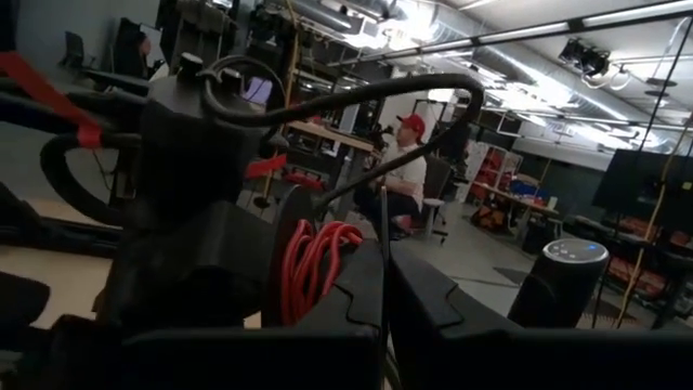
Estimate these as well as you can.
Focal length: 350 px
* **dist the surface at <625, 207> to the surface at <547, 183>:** 347cm
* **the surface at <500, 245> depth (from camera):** 529cm
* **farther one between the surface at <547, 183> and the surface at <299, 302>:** The surface at <547, 183>
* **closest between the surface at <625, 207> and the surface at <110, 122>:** The surface at <110, 122>
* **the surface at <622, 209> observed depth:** 221cm
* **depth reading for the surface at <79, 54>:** 447cm
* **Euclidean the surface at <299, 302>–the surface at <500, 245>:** 570cm
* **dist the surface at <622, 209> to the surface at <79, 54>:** 599cm
